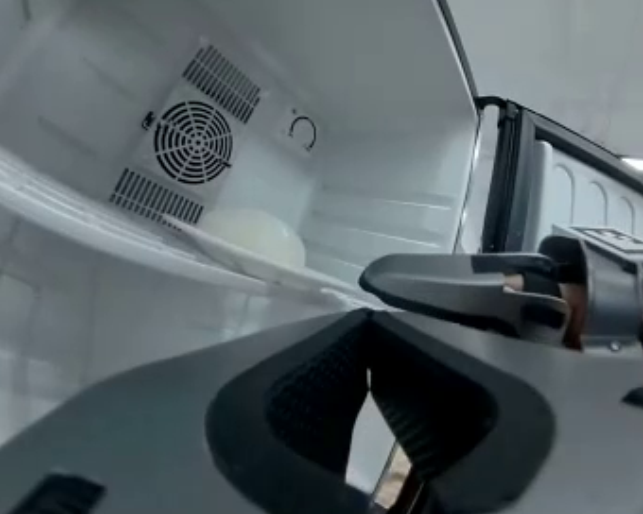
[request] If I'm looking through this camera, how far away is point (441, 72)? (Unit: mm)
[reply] approx. 217 millimeters
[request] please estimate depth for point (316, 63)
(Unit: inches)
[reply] approx. 10.2 inches
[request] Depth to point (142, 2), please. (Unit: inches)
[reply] approx. 6.8 inches
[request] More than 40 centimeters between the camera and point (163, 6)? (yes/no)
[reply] no
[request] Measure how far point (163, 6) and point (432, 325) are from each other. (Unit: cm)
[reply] approx. 32.5 centimeters
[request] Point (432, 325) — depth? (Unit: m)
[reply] approx. 0.098 meters
